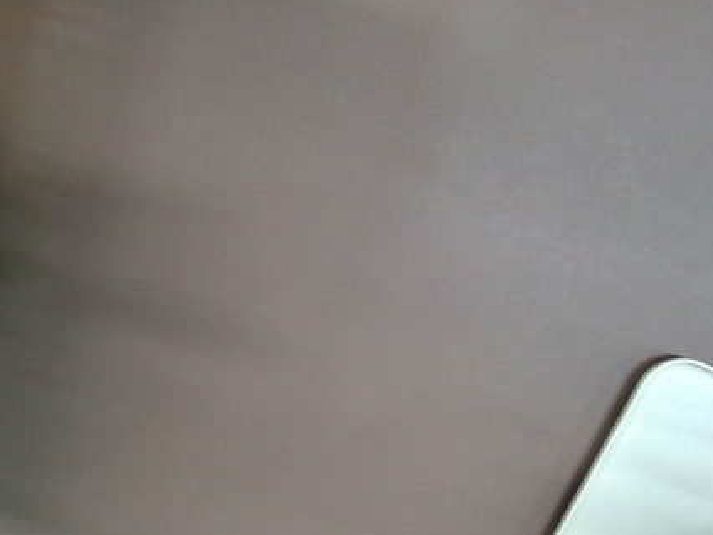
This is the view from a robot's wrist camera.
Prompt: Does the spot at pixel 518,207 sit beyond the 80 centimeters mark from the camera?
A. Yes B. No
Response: B

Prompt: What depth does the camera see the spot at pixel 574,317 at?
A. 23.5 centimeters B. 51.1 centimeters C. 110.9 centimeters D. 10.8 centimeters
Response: B

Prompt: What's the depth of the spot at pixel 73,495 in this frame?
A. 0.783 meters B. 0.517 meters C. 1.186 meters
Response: B

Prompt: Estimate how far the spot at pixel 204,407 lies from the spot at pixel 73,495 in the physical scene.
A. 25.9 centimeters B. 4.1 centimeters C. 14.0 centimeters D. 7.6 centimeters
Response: C

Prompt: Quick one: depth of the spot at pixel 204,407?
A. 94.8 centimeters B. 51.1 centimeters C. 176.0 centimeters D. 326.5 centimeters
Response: B

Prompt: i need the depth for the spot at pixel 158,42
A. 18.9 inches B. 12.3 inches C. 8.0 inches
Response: A

